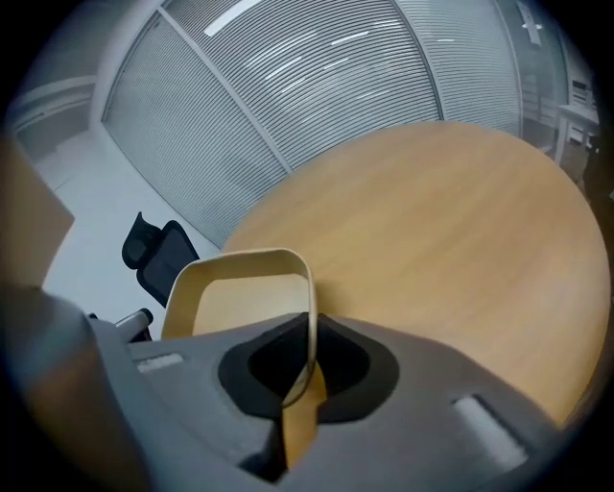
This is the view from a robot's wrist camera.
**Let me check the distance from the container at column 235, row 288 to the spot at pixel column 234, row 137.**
101.8 centimetres

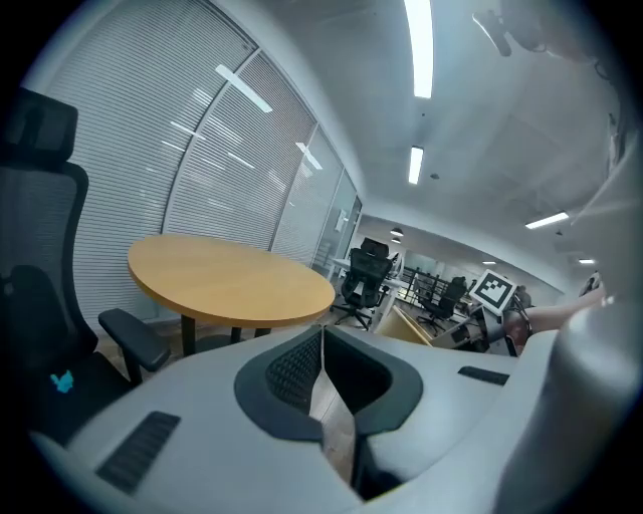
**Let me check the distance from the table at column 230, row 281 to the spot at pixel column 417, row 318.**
374.7 centimetres

